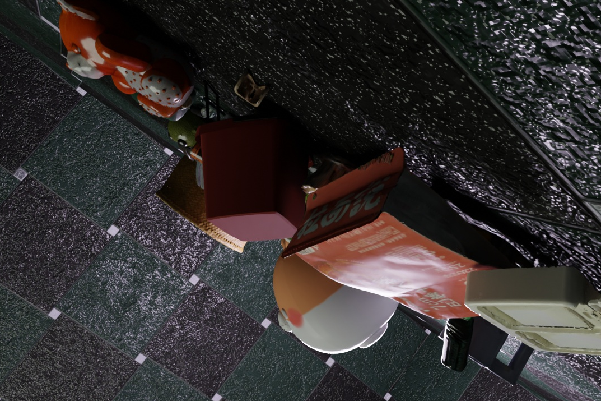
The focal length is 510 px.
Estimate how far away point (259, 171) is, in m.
0.571
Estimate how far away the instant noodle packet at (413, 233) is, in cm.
51.4
